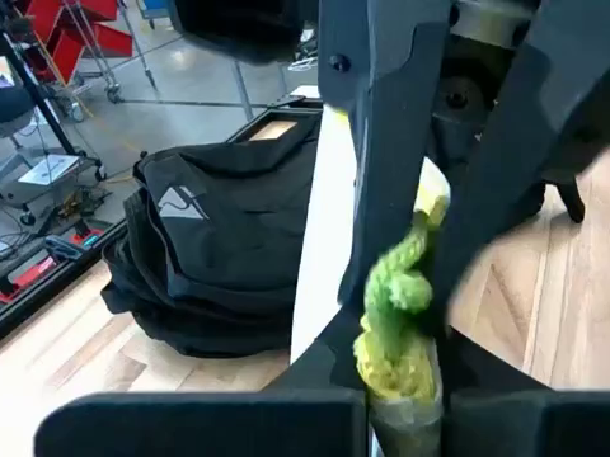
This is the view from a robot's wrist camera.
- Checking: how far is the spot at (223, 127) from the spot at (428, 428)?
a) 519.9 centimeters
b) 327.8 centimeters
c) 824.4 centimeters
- b
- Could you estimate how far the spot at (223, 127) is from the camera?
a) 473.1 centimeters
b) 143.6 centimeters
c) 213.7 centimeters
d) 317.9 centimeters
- d
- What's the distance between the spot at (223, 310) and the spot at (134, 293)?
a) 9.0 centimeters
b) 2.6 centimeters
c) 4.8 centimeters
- a
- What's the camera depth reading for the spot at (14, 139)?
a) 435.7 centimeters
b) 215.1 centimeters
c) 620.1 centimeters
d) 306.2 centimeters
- d
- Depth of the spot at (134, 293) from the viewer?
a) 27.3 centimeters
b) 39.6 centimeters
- b
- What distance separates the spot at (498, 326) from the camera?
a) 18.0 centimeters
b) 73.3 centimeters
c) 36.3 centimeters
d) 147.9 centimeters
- c
